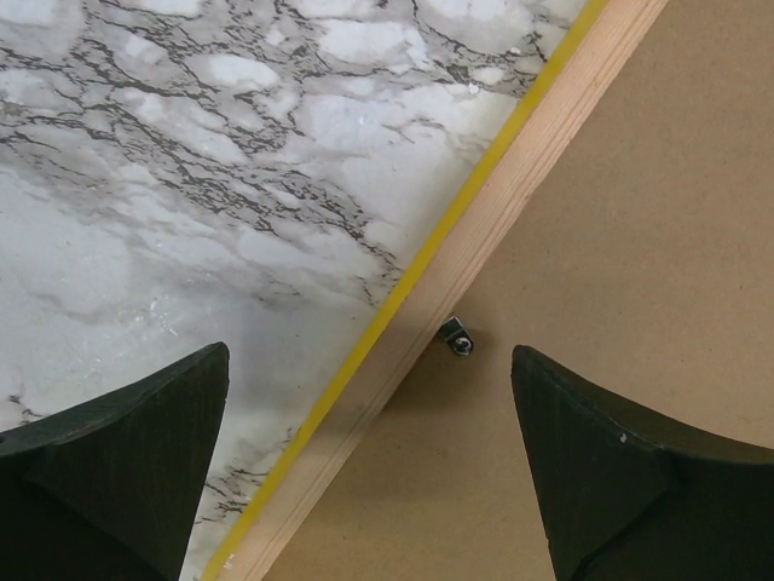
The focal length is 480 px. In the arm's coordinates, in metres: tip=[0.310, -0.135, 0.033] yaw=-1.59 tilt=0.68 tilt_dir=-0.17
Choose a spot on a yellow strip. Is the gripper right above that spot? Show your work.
Yellow strip: at (321, 408)
Spot straight below the gripper: (366, 342)
Offset right in the image ≈ -0.017 m
Offset up in the image ≈ -0.025 m
Image right, in the arm's axes = (cos(yaw), sin(yaw)) = (cos(-1.59), sin(-1.59)) = (-0.019, -1.000)
Image up, in the arm's axes = (-sin(yaw), cos(yaw)) = (1.000, -0.019)
Move = offset right * image right + offset up * image up = -0.017 * (-0.019, -1.000) + (-0.025) * (1.000, -0.019) = (-0.025, 0.017) m
Target = tip + move = (0.310, -0.135) + (-0.025, 0.017) = (0.285, -0.118) m
Length of the move = sqrt((-0.025)^2 + 0.017^2) = 0.030 m
Lined up (within 0.02 m)? 0.030 >= 0.02, so no
